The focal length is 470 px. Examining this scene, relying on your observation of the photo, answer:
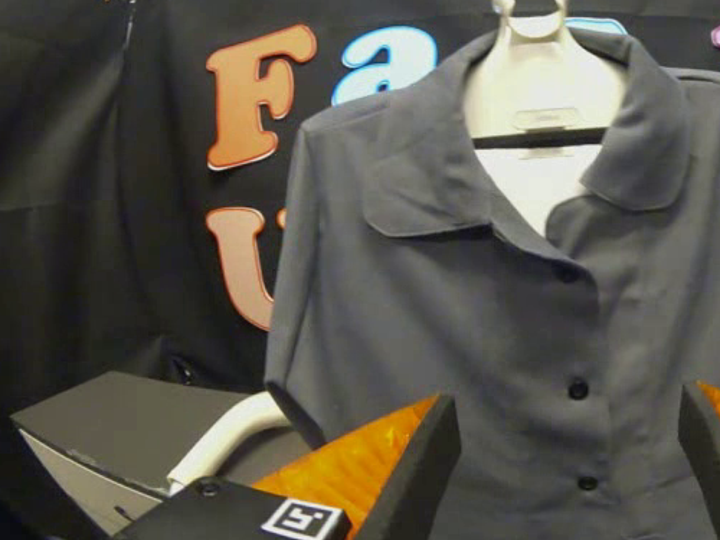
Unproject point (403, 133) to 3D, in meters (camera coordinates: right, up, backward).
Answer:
(0.030, 0.118, -0.348)

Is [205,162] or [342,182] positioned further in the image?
[205,162]

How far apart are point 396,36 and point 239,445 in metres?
0.995

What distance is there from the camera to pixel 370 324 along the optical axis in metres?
0.361

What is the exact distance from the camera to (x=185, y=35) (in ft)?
3.733

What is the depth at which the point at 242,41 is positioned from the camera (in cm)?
110.4

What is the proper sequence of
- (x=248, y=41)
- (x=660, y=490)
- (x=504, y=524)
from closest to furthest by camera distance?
(x=660, y=490)
(x=504, y=524)
(x=248, y=41)

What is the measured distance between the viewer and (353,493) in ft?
0.335

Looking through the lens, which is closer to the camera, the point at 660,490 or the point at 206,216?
the point at 660,490

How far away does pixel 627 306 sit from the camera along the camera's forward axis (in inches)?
11.68

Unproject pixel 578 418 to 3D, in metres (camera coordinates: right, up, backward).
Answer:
(0.147, -0.130, -0.306)

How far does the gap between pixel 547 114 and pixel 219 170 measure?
0.997 metres

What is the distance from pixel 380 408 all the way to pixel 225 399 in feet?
1.502

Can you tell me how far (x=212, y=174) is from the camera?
1.167 m

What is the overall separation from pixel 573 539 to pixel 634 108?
411 mm

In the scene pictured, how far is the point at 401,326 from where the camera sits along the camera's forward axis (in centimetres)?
35.3

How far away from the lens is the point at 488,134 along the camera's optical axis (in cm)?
34.5

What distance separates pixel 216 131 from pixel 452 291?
101.2 centimetres

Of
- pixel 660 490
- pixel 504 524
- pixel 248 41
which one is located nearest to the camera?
pixel 660 490

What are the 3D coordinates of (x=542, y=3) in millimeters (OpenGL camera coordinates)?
(373, 720, -883)

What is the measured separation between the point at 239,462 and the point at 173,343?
87.3 centimetres

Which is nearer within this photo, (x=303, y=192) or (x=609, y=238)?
(x=609, y=238)

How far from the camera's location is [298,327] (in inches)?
14.07
